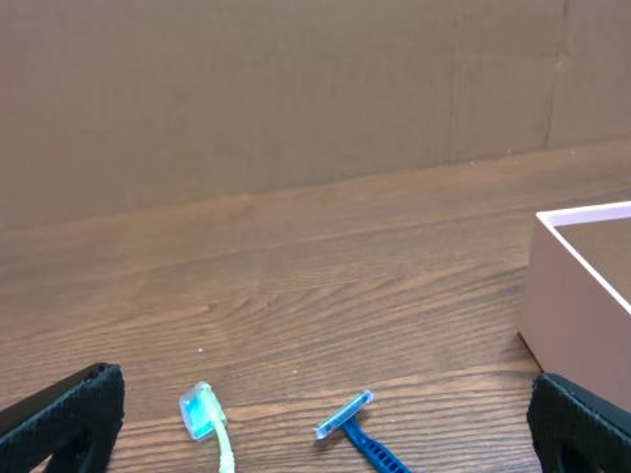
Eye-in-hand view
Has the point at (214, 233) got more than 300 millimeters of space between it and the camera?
yes
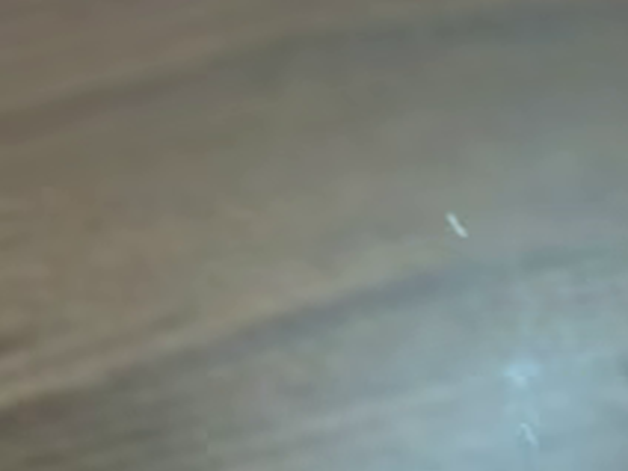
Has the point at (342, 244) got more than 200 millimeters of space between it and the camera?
yes
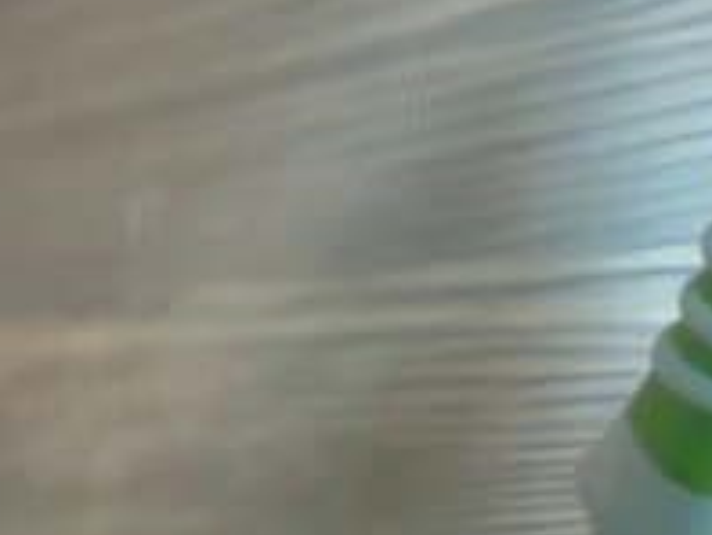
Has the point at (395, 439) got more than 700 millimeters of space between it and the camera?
no
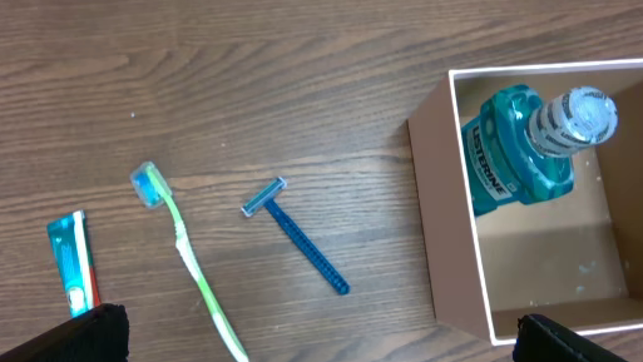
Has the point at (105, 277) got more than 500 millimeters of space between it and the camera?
no
